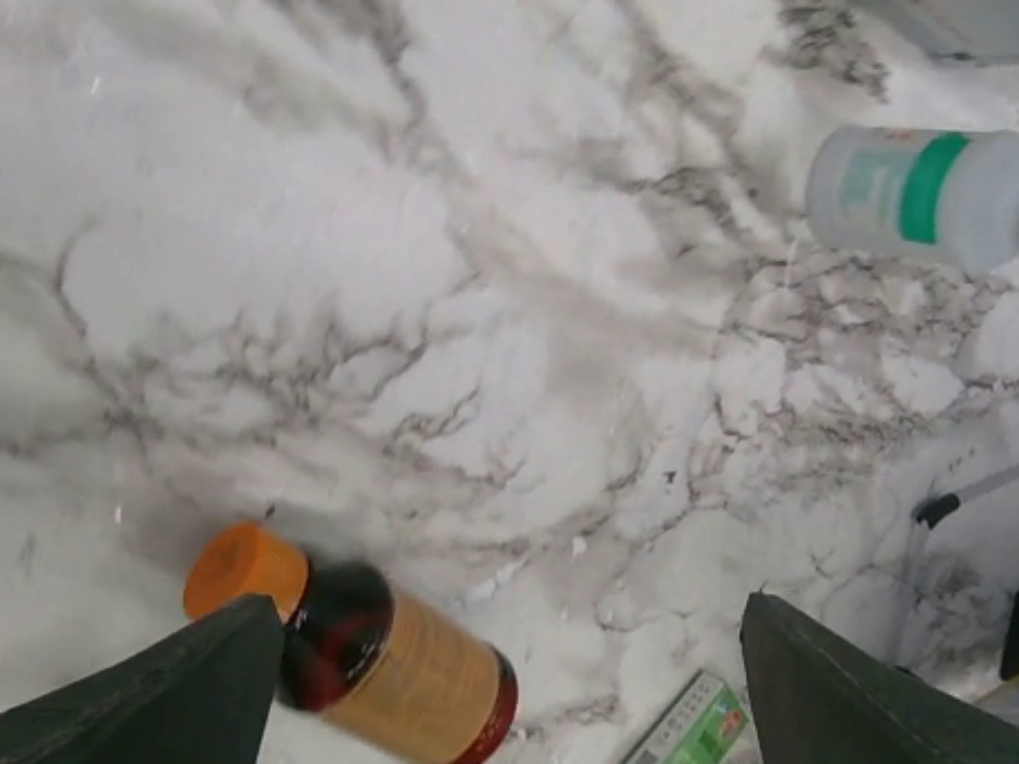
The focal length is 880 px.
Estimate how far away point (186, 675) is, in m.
0.107
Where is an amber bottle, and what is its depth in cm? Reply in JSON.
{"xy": [376, 669], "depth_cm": 23.0}
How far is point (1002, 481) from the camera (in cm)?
49.8
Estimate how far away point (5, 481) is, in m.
0.203
